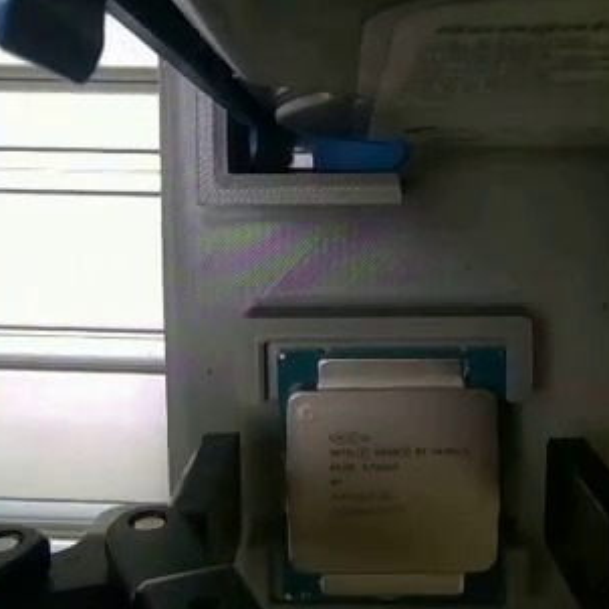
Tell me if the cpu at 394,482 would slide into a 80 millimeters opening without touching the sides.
yes

